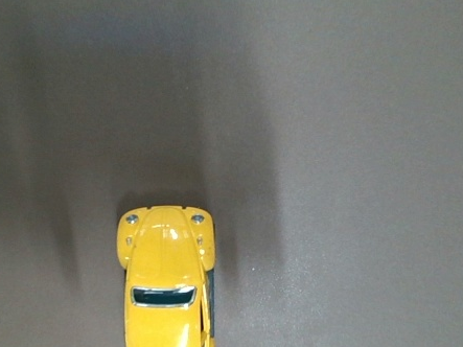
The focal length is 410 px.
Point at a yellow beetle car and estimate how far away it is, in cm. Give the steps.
Pixel: (164, 241)
Edge pixels: (124, 306), (213, 306)
Apparent span = 213 - 124 = 89 px
Real span ≈ 3.8 cm
Depth = focal length * real span / apparent span = 410 * 3.8 / 89 = 17.5 cm
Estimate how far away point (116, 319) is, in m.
0.21
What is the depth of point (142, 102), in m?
0.19
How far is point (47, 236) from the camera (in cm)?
20.5
